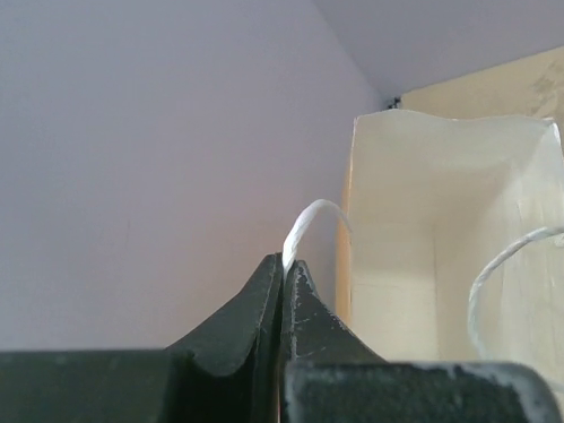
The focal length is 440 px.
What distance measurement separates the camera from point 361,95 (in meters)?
0.715

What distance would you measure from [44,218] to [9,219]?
1.9 cm

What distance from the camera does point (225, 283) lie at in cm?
39.0

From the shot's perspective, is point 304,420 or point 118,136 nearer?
point 304,420

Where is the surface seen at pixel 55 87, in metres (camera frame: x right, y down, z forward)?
(-0.142, -0.078, 0.282)

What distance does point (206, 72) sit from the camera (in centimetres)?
40.5

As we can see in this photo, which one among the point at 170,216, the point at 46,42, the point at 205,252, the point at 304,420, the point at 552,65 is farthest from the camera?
the point at 552,65

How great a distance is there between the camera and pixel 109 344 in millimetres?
291

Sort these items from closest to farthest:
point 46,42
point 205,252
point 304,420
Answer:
point 304,420 < point 46,42 < point 205,252

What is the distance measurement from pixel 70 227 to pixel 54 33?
126mm

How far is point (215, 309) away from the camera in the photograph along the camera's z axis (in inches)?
14.80

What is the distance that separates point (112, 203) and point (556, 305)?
0.911 feet

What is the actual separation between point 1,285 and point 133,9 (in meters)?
0.224

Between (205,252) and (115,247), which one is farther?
(205,252)

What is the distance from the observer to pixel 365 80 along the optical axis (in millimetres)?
740

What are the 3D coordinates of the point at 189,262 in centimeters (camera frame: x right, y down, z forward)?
(-7.4, 4.1, 36.0)

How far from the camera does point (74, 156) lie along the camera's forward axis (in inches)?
11.31

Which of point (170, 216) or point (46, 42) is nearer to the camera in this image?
point (46, 42)

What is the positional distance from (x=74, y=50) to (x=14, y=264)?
144 mm

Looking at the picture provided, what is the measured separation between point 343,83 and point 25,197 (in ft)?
1.647

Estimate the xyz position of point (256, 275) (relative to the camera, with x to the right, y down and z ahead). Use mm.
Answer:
(-7, 17, 123)

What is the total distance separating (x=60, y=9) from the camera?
291 millimetres

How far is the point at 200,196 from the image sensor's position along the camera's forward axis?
37.9cm
